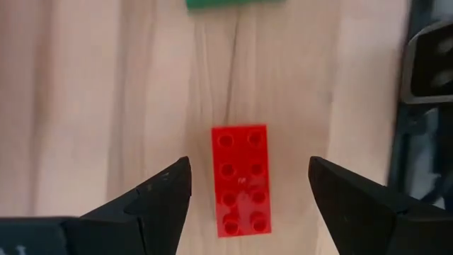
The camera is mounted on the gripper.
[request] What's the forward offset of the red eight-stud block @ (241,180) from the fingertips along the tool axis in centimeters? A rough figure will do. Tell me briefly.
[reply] I'd say 1 cm.
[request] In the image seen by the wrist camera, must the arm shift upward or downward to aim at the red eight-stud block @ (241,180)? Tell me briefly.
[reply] Direction: down.
